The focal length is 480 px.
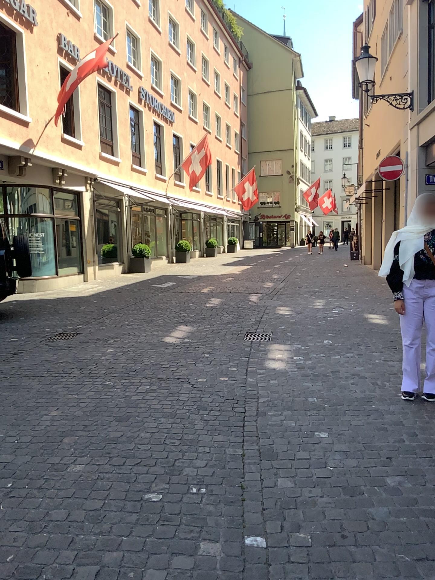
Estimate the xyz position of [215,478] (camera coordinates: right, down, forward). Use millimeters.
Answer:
(-18, 1078, 2748)

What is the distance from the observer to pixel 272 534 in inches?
87.2

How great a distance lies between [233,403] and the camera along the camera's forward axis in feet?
13.1

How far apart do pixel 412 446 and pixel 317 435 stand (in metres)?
0.61

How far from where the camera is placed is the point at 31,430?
344 centimetres

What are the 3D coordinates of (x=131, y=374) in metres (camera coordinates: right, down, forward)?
(-0.87, 0.86, 4.86)

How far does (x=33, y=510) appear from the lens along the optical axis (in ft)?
7.89

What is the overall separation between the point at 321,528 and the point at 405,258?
230 cm

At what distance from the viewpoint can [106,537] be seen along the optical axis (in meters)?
2.19

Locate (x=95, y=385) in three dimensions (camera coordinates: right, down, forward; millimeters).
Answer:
(-1145, 900, 4492)

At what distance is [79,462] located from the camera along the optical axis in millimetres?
2930

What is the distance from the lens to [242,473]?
2.81 meters

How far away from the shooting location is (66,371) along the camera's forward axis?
16.3 ft

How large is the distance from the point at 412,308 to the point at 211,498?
223 centimetres

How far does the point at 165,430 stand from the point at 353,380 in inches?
75.8

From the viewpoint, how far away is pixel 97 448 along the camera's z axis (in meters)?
3.12

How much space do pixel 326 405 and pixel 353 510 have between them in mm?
1503
